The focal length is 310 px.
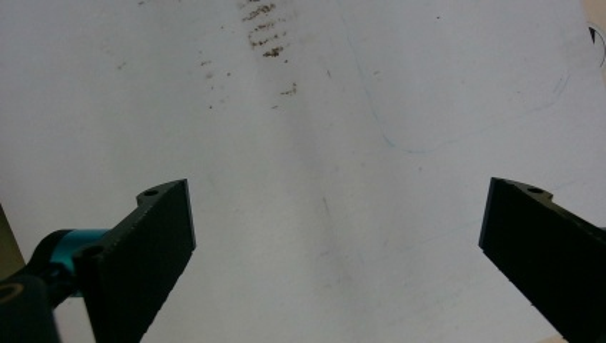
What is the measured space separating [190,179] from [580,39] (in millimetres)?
348

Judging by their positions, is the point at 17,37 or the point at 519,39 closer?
the point at 17,37

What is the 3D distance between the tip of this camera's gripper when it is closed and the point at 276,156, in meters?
0.144

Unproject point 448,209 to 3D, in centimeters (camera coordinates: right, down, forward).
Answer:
(12.3, 3.2, 26.2)

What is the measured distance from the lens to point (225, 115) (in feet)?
0.813

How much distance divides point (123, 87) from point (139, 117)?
0.086ft

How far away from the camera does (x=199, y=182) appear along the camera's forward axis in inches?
9.80

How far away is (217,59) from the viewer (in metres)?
0.245

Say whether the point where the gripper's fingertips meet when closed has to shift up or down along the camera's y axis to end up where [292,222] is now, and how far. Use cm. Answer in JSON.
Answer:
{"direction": "down", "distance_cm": 3.5}

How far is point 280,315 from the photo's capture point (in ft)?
0.843

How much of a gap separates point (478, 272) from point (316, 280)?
14.0 cm

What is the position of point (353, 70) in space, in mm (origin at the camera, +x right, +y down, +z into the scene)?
(42, -82, 253)

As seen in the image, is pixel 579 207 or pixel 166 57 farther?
pixel 579 207

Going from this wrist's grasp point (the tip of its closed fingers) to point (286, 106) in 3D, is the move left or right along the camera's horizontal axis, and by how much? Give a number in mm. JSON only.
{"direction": "left", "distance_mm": 22}

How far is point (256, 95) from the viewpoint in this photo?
24.9 centimetres

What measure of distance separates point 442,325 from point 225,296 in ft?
0.612

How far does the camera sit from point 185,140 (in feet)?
0.809

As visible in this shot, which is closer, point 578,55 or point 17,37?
point 17,37

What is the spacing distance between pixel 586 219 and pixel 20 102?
1.560ft

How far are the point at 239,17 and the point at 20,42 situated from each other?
0.167 metres

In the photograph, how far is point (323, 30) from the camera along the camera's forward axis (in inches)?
9.83

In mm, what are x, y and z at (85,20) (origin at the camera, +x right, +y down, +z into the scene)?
(-168, -116, 238)

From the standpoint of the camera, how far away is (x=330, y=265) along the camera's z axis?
258 millimetres

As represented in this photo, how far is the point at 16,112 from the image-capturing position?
23.7 cm

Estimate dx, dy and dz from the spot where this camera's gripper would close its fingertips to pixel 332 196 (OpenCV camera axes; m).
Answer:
(0.016, 0.014, 0.143)
